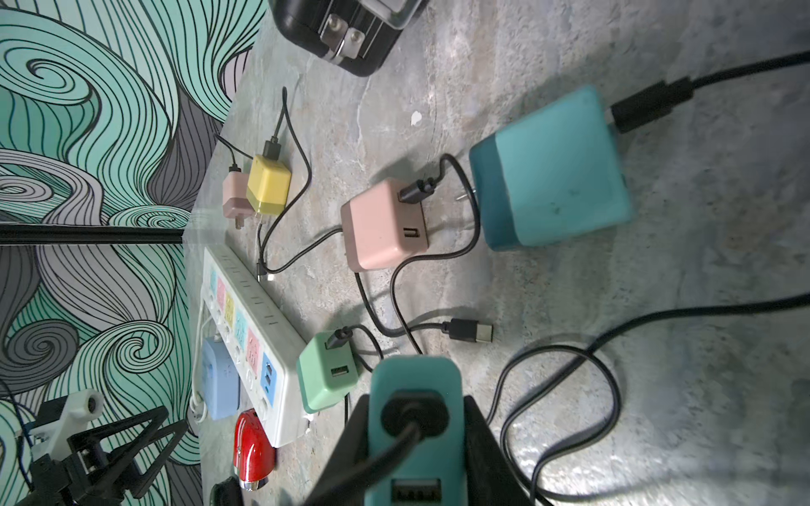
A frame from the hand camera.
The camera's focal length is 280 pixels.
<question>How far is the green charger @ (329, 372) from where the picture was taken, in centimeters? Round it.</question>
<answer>It's about 19 cm away.</answer>
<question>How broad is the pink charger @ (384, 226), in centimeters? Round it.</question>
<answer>Around 5 cm across.</answer>
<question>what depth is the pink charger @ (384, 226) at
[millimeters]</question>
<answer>It's roughly 150 mm from the lens.</answer>
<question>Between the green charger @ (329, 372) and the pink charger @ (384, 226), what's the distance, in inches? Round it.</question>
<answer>4 in or so.</answer>
